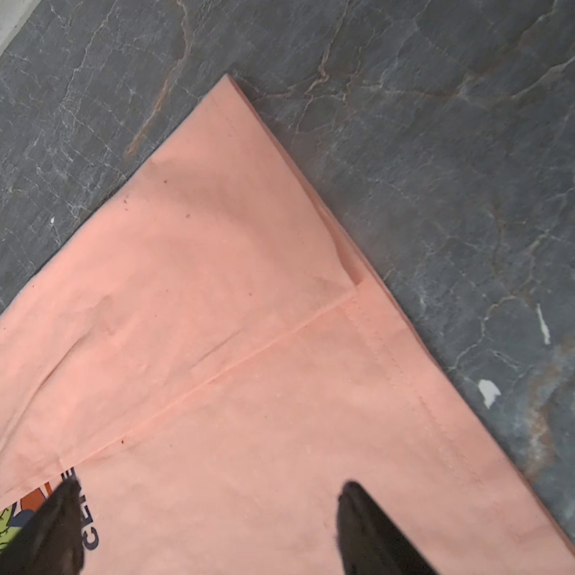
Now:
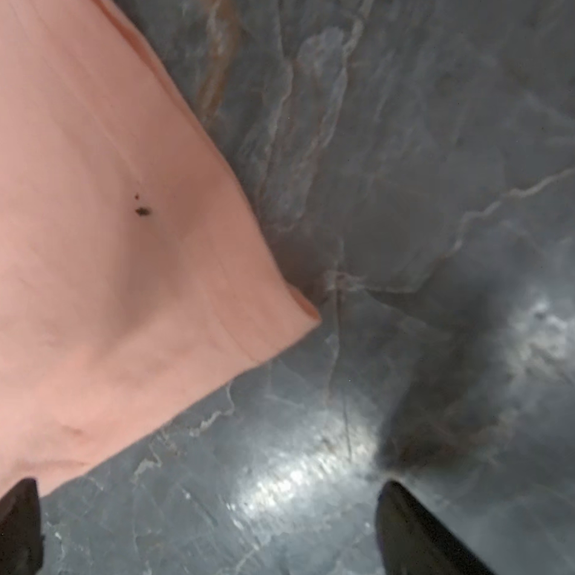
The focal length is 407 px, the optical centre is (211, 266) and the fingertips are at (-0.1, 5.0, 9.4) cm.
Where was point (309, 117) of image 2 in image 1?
out of view
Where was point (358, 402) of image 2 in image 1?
out of view
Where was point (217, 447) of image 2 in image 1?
out of view
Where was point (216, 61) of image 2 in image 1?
[533, 462]
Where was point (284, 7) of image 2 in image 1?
out of view
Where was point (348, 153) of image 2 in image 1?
out of view
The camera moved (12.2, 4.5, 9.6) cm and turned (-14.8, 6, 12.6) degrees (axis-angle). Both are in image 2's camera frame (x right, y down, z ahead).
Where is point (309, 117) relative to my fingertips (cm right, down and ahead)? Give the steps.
Same point in image 1: out of view, so can't triangulate
Depth ≈ 9.1 cm
Right of the camera ≈ 2.2 cm
Down from the camera ≈ -3.1 cm
From the fingertips = (right, down, depth) − fingertips = (2.2, -3.1, 9.1) − (-0.1, 5.0, 9.4) = (2.3, -8.1, -0.3) cm
Would the fingertips close on that exact spot? no
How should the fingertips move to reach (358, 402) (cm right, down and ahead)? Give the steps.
Same point in image 1: out of view, so can't triangulate
Depth ≈ 10.2 cm
Right of the camera ≈ 3.7 cm
Down from the camera ≈ 3.2 cm
From the fingertips = (right, down, depth) − fingertips = (3.7, 3.2, 10.2) − (-0.1, 5.0, 9.4) = (3.8, -1.8, 0.8) cm
Would the fingertips close on that exact spot? maybe
